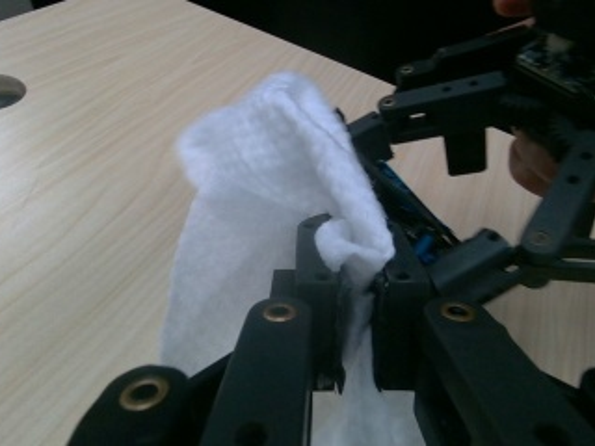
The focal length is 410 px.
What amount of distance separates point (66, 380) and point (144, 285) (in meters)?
0.060

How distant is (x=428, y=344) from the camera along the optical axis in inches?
2.66

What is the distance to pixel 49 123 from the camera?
30.4 centimetres

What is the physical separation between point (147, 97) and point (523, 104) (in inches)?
11.61

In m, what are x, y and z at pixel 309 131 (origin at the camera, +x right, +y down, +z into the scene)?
(0.003, -0.025, 0.108)

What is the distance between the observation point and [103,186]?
0.896ft

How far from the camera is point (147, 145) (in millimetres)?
305

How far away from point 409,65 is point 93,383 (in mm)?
210

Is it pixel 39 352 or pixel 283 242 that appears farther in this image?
pixel 39 352

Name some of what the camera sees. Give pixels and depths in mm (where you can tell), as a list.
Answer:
- wipe [274,186]: 124 mm
- car [409,223]

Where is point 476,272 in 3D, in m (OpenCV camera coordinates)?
(0.052, 0.014, 0.115)

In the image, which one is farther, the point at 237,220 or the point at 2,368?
the point at 2,368

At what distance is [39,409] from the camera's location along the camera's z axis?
0.184 metres

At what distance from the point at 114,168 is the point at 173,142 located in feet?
0.162

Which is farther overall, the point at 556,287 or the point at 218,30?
the point at 218,30

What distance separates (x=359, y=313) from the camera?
9.0cm

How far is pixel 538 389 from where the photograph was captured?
5.0 centimetres

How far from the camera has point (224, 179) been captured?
0.136m
